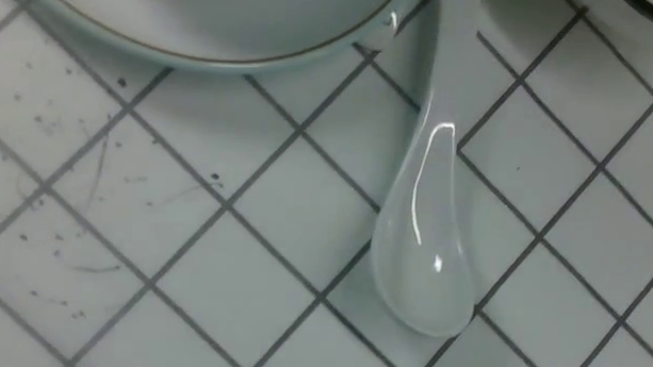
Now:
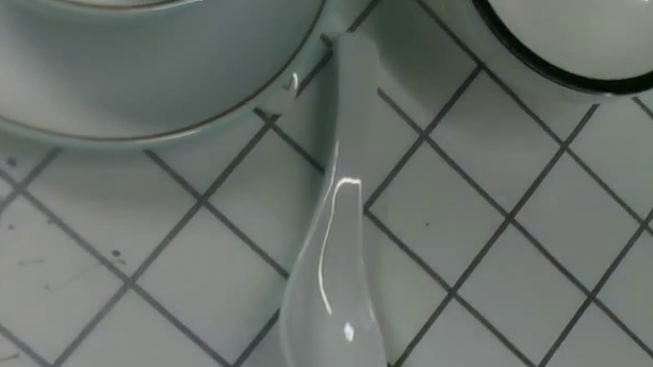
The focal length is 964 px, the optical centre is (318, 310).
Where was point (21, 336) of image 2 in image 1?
[123, 249]
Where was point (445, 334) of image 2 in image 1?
[530, 277]
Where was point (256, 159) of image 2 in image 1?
[353, 93]
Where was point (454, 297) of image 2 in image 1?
[541, 241]
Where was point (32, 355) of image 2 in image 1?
[132, 268]
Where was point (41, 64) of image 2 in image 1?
out of view
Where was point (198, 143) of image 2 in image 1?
[299, 73]
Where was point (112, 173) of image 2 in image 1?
[215, 98]
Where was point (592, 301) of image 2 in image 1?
out of view
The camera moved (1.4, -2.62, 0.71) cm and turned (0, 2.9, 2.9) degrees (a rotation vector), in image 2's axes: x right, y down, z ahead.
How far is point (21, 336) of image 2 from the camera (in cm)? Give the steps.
In image 1: (123, 249)
Lens distortion: small
With the camera's turn undone = (123, 249) rotated by (0, -2.9, -2.9) degrees = (69, 260)
Disparity in y = 260 − 336 = -76 px
Pixels from centre = 260 − 310 = -50 px
Depth = (focal length × move down − pixels from centre × move ahead) / disparity = (964 × (-2.62) − (-50) × 0.71) / (-76) = (-2525.68 − (-35.5)) / (-76) = -2490.18 / (-76) = 32.8 cm
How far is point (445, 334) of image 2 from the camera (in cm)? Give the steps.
In image 1: (530, 277)
Lens distortion: small
With the camera's turn undone = (530, 277) rotated by (0, -2.9, -2.9) degrees = (477, 268)
Disparity in y = 268 − 334 = -66 px
Pixels from centre = 268 − 310 = -42 px
Depth = (focal length × move down − pixels from centre × move ahead) / disparity = (964 × (-2.62) − (-42) × 0.71) / (-66) = (-2525.68 − (-29.82)) / (-66) = -2495.86 / (-66) = 37.8 cm
